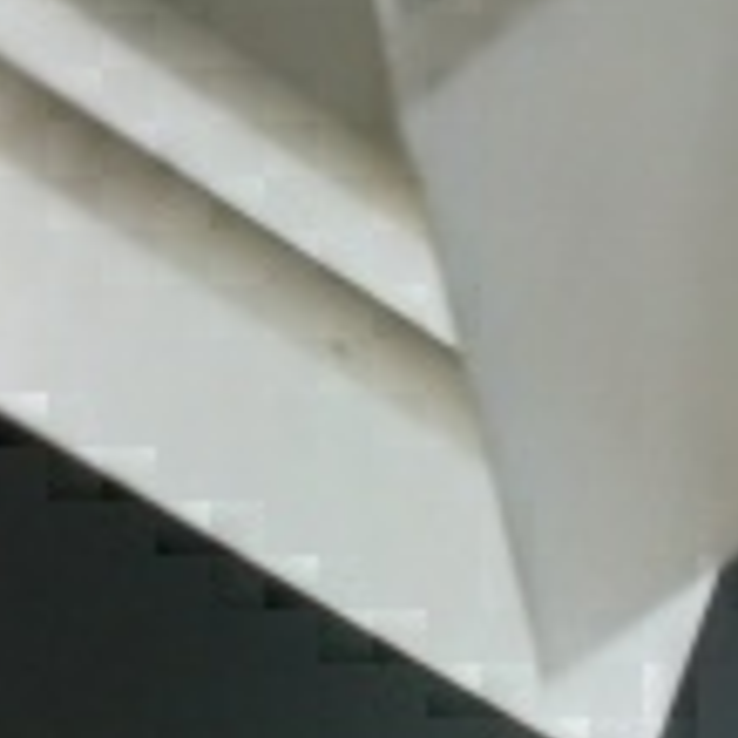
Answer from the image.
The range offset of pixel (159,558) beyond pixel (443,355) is 3.3 cm.
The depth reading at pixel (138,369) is 14.9 cm.
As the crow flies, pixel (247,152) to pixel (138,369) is 2.5 cm.
